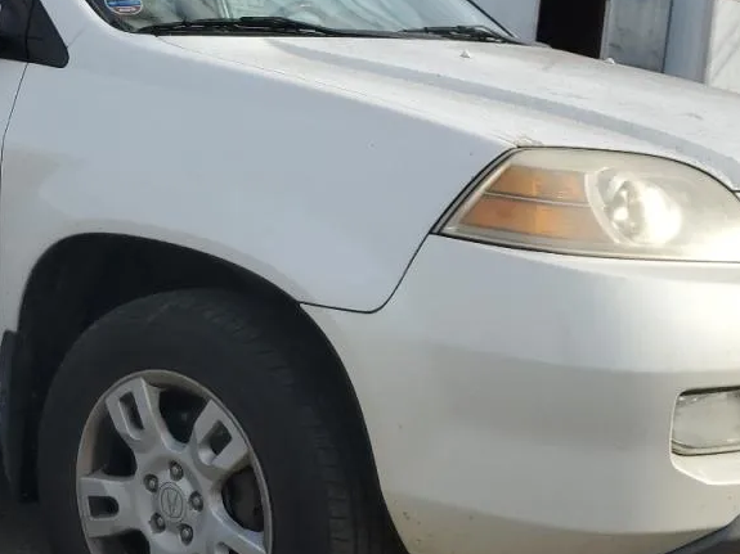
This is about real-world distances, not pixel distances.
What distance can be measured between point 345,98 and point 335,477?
716 mm

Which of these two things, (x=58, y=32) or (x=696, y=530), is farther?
(x=58, y=32)

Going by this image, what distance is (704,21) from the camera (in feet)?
64.1

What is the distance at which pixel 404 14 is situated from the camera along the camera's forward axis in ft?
12.4

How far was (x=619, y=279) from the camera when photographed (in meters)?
2.38

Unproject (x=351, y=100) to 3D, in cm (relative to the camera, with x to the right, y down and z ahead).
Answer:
(-4, -33, 260)

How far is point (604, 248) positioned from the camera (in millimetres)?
2434

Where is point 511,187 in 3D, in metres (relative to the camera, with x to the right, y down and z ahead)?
(0.25, -0.16, 2.45)

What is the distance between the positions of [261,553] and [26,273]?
83cm

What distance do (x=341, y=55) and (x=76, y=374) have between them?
0.91 metres

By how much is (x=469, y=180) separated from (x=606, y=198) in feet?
0.83

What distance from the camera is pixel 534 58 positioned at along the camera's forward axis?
3.65 metres

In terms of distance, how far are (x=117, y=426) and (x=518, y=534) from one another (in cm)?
89

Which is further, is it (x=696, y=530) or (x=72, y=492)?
(x=72, y=492)

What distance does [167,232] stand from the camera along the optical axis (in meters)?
2.70

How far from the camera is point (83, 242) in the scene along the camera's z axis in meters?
2.90

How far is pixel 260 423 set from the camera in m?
2.58

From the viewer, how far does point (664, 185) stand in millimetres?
2582

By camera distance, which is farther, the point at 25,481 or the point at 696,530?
the point at 25,481

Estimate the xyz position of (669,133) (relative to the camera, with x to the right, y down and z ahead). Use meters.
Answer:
(0.59, -0.28, 2.77)

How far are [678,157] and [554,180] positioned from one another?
310 mm
